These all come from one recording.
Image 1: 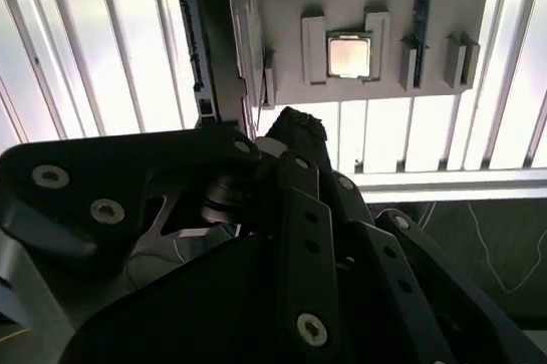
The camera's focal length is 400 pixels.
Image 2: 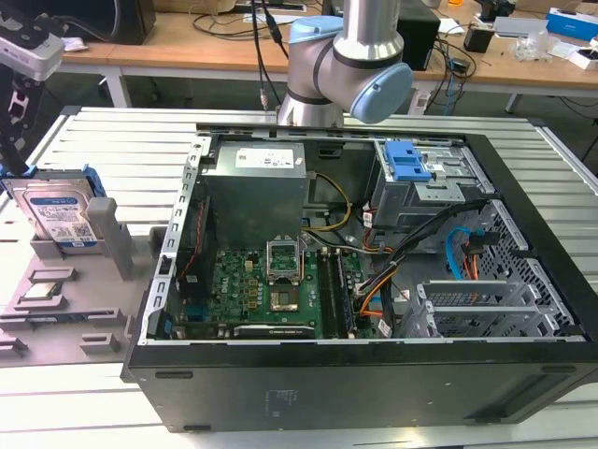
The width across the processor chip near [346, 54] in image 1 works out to 3.3 cm.
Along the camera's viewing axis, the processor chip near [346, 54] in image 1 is 30.9 cm out.
